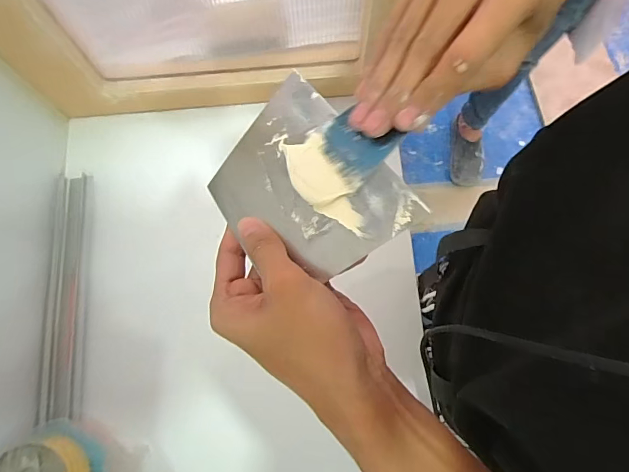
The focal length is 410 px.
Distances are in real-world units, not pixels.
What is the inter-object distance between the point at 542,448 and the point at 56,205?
648 mm

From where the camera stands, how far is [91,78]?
1.865 ft

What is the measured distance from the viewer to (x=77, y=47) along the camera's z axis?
1.723ft

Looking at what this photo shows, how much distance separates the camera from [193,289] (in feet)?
2.025

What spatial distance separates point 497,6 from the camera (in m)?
0.182

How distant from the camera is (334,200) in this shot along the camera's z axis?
0.755ft

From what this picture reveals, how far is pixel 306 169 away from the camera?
244 mm

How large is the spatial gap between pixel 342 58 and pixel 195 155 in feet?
0.867

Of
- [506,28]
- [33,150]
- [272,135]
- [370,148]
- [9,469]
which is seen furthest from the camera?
[33,150]

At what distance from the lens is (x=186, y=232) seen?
2.089 ft

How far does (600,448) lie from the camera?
0.235 metres

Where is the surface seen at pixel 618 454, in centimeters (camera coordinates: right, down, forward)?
(16.8, 12.0, 22.9)

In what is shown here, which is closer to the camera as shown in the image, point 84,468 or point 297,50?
point 84,468

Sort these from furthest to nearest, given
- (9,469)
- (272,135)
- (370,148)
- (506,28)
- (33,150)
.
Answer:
(33,150)
(9,469)
(272,135)
(370,148)
(506,28)

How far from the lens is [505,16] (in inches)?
7.17

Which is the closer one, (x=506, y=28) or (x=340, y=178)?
(x=506, y=28)

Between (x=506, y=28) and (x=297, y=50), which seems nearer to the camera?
(x=506, y=28)

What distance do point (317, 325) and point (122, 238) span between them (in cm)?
50.5

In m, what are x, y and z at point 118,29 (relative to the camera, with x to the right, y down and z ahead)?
(-0.285, -0.301, 0.603)

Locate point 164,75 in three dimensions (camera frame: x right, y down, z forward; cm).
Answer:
(-21.7, -23.3, 59.9)

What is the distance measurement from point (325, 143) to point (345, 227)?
56mm

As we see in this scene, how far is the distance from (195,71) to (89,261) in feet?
1.029

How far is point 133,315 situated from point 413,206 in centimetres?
50.0
